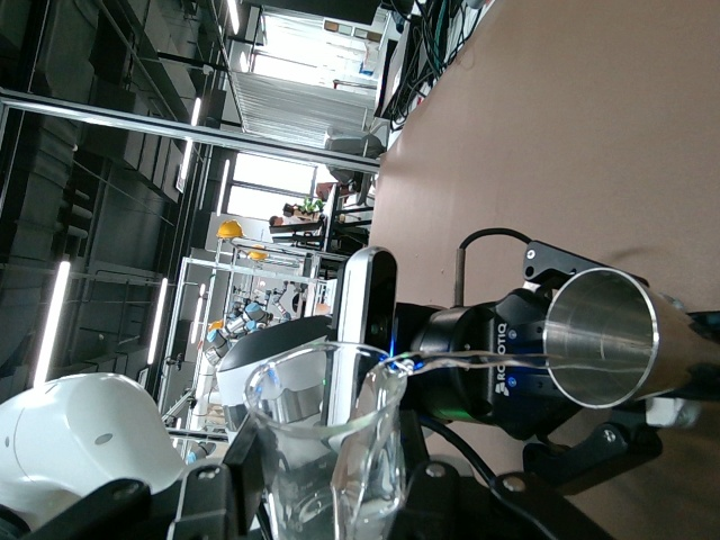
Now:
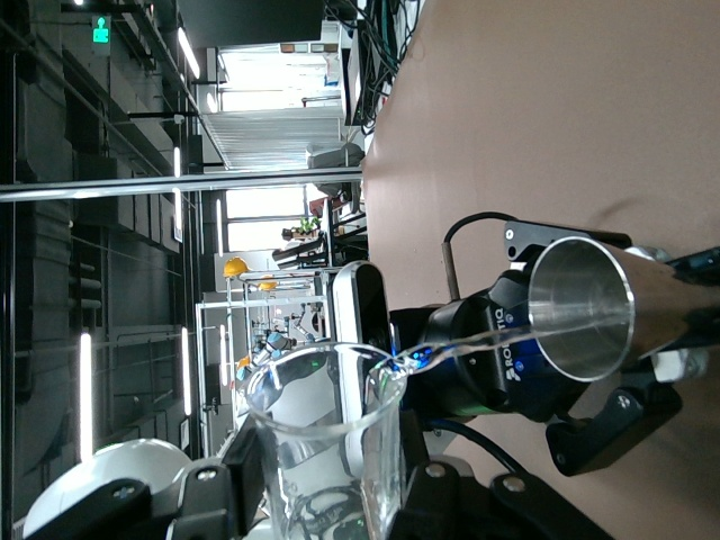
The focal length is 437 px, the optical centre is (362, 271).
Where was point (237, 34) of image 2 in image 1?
[289, 0]
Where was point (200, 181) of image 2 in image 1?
[215, 136]
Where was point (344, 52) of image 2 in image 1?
[391, 43]
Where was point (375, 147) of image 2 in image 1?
[399, 145]
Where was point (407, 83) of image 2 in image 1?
[449, 89]
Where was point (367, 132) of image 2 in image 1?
[395, 127]
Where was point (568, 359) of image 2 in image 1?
[574, 384]
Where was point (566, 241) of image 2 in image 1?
[600, 271]
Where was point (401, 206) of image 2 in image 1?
[412, 207]
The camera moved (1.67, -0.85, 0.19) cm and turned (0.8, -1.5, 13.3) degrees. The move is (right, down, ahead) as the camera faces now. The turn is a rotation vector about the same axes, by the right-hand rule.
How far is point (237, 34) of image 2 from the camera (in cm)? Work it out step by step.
Same point in image 1: (289, 0)
Lens distortion: small
With the camera's turn undone = (289, 0) rotated by (-0.8, 1.5, -13.3) degrees = (242, 32)
Parallax in x = 242 - 237 = 5 px, too small to triangulate
Depth ~ 102.0 cm
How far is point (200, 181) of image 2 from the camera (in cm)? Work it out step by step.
Same point in image 1: (215, 136)
Lens distortion: small
With the camera's turn undone = (215, 136) rotated by (-0.8, 1.5, -13.3) degrees = (202, 179)
Parallax in x = 202 - 200 = 2 px, too small to triangulate
Depth ~ 136.4 cm
